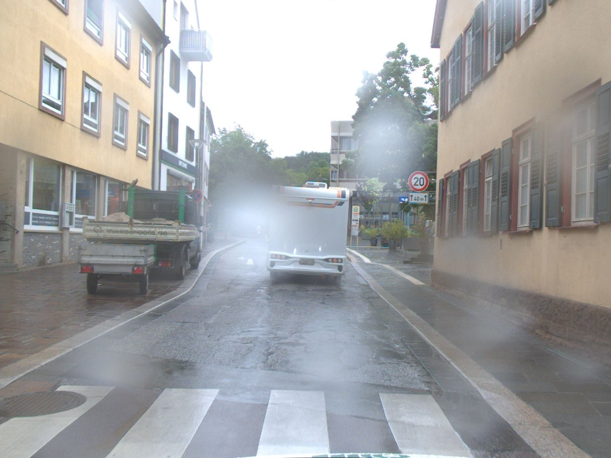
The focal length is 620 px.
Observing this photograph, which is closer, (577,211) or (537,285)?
(577,211)

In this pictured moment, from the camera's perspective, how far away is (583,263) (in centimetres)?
764

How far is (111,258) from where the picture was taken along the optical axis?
12.2m

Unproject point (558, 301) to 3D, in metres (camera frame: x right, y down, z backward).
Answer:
(3.42, 0.94, -8.21)

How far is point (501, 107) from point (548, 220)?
3.28 meters

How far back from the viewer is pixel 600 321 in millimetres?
6974

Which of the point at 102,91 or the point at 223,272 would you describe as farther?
the point at 102,91

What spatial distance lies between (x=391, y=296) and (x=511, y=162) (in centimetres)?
491

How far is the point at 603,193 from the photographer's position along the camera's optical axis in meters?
7.08

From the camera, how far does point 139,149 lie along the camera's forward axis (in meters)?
27.9

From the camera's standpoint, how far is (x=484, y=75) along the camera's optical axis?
12601 mm

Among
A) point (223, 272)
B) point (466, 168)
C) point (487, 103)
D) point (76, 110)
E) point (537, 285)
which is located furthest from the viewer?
point (76, 110)

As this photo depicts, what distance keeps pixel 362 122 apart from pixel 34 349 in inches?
738

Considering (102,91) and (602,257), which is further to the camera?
(102,91)

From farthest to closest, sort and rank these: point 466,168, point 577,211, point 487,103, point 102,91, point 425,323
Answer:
1. point 102,91
2. point 466,168
3. point 487,103
4. point 425,323
5. point 577,211

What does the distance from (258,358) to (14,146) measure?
13.0m

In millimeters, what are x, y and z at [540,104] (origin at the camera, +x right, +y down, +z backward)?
(3568, -1795, -9218)

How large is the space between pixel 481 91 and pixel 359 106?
12.2m

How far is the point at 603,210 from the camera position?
23.2 ft

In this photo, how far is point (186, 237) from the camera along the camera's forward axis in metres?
16.0

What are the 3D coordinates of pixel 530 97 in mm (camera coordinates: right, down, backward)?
(3633, -2021, -9835)

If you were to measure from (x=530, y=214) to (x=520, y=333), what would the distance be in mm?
1968

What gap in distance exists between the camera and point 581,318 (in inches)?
297
